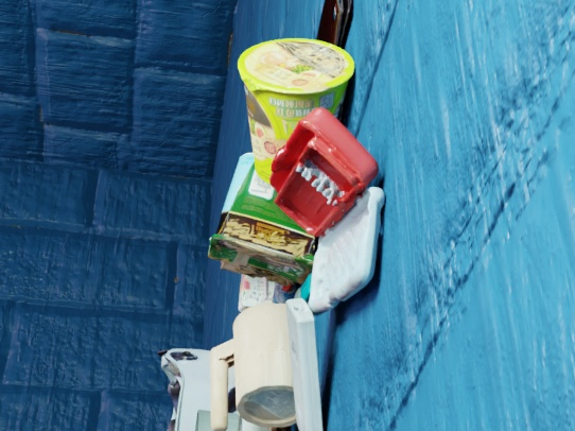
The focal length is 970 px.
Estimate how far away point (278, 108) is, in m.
0.91
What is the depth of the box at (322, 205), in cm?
83.3
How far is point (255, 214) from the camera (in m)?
1.03
